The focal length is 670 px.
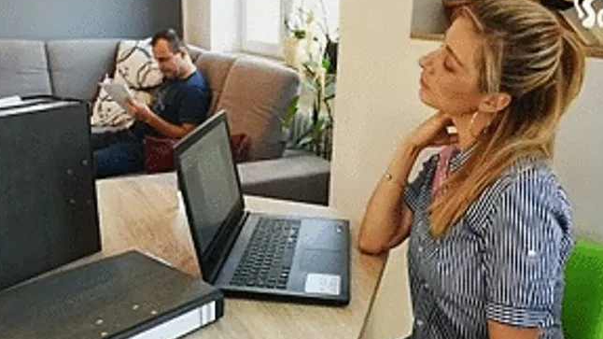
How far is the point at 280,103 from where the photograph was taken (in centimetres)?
300

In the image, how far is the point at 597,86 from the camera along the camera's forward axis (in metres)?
0.92

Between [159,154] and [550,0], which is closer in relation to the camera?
[550,0]

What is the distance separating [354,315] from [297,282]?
13 cm

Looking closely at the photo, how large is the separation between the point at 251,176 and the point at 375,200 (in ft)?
3.70

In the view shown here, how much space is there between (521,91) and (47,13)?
3.54 metres

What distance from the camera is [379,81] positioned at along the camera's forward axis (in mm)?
1770

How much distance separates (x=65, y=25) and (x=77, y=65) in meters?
0.39

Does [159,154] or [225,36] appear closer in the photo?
[159,154]

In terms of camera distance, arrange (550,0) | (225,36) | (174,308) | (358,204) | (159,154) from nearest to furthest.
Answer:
1. (174,308)
2. (550,0)
3. (358,204)
4. (159,154)
5. (225,36)

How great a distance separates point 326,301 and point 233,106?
84.0 inches

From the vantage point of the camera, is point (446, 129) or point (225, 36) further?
point (225, 36)

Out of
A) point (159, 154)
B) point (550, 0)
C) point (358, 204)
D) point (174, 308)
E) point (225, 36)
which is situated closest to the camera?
point (174, 308)

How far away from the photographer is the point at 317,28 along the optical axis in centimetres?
313

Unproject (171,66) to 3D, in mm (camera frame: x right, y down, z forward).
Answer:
(-637, -502, 3277)

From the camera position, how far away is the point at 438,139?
148 centimetres

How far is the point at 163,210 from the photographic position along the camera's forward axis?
5.10 ft

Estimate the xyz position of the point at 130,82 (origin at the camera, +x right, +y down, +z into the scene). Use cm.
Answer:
(-93, -47, 364)

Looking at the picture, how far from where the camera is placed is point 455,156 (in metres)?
1.26

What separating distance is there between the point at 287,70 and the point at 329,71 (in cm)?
24

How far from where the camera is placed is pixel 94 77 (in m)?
3.88

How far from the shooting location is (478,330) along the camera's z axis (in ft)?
3.69

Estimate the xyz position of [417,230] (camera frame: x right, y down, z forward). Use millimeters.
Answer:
(219, 114, 1261)
